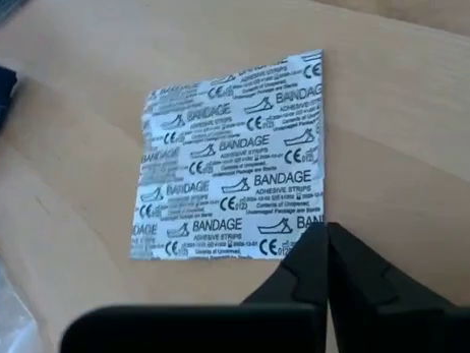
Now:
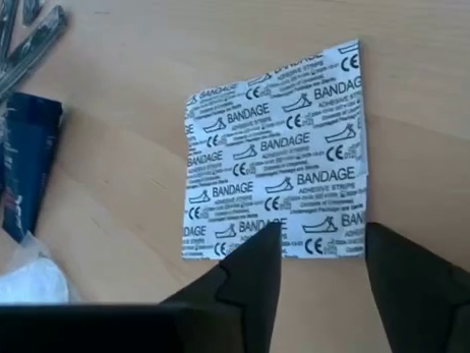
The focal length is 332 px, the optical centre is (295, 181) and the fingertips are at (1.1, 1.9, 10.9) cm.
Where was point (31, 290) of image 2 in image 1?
out of view
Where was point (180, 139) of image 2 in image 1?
[139, 131]
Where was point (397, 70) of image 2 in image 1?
[355, 83]
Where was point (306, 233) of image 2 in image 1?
[261, 234]
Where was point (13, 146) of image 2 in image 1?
out of view
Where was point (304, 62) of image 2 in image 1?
[268, 66]
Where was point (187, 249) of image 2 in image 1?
[136, 249]
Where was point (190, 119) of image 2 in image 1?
[148, 115]
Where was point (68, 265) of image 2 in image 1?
[1, 245]
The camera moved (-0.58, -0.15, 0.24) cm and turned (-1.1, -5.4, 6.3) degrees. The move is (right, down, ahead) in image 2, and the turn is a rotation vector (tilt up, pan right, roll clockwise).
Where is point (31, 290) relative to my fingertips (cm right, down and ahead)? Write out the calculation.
Same point in image 1: out of view, so can't triangulate
Depth by eye: about 18.2 cm
Right of the camera: about -14.7 cm
Down from the camera: about 6.0 cm
From the fingertips = (right, down, depth) - fingertips = (-14.7, 6.0, 18.2) - (1.1, 1.9, 10.9) = (-15.8, 4.1, 7.3) cm
If I closed now, would that point be between the fingertips? no
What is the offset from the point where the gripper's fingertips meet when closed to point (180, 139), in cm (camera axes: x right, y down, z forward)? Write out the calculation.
Same point in image 1: (139, 131)
Lens distortion: small
Without the rotation = (139, 131) rotated by (1.1, 5.4, -6.3) degrees = (171, 142)
Parallax in x = 171 - 180 = -9 px, too small to triangulate
Depth by eye: about 16.5 cm
Right of the camera = (x - centre x) * depth / focal length = (180 - 295) * 16.5 / 332 = -5.7 cm
Down from the camera = (y - centre y) * depth / focal length = (139 - 181) * 16.5 / 332 = -2.1 cm
From the fingertips = (right, down, depth) - fingertips = (-5.7, -2.1, 16.5) - (1.1, 1.9, 10.9) = (-6.8, -4.0, 5.6) cm
If I closed now, would that point be between the fingertips? no
